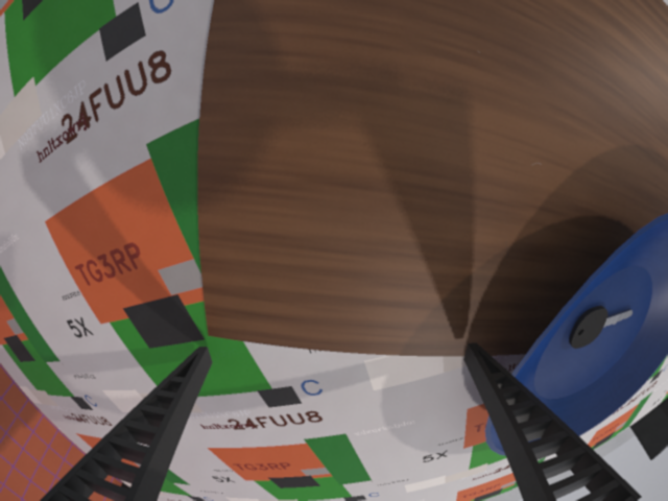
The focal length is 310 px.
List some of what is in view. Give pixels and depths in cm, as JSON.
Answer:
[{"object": "plate", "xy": [619, 347], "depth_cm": 13.3}, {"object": "key", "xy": [593, 325], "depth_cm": 11.7}]

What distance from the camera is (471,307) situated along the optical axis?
11.5 centimetres

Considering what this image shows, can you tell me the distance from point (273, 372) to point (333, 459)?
0.312ft

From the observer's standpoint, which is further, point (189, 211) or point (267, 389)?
point (267, 389)

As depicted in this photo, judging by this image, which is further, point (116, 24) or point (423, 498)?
point (423, 498)

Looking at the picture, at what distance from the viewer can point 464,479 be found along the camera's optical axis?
0.20 meters

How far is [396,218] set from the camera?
9.9 cm

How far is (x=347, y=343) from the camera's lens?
0.398 ft

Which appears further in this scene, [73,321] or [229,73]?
[73,321]

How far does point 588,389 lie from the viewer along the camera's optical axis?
14.7 cm

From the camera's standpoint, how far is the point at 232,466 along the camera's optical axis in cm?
17.7

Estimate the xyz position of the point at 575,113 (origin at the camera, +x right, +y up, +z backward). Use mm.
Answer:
(90, 51, -81)

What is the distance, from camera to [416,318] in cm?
11.7

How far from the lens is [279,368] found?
0.421 ft

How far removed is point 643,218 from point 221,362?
0.726 feet

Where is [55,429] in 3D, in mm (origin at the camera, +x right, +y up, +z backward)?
(-324, -208, -207)

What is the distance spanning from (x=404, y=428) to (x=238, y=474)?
137 millimetres

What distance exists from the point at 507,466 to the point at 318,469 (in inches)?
7.04
